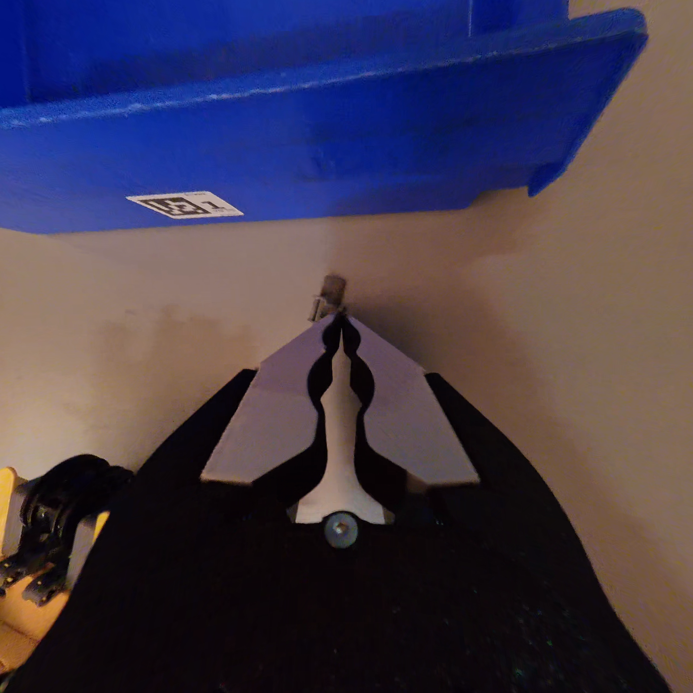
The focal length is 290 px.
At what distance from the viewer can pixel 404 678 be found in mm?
37

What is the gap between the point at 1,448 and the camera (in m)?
0.21

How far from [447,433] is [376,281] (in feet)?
0.33

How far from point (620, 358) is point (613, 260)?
0.05 metres

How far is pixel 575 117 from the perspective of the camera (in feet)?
0.22

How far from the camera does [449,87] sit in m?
0.06

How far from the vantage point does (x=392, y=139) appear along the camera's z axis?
3.04 inches

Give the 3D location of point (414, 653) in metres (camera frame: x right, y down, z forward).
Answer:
(0.009, 0.041, 0.039)

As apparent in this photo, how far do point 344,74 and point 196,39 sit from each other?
0.18 m

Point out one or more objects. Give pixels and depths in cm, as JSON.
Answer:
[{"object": "blue bin", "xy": [337, 142], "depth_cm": 7.9}]

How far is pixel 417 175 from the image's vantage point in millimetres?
101

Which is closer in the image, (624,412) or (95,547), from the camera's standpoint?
(95,547)

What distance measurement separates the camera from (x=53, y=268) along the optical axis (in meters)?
0.19

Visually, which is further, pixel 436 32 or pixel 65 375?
pixel 65 375

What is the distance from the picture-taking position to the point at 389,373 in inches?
3.75

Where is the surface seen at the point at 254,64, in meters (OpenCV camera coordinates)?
(-0.050, -0.154, 0.159)

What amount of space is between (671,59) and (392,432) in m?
0.21

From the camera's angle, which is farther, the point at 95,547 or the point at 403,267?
the point at 403,267
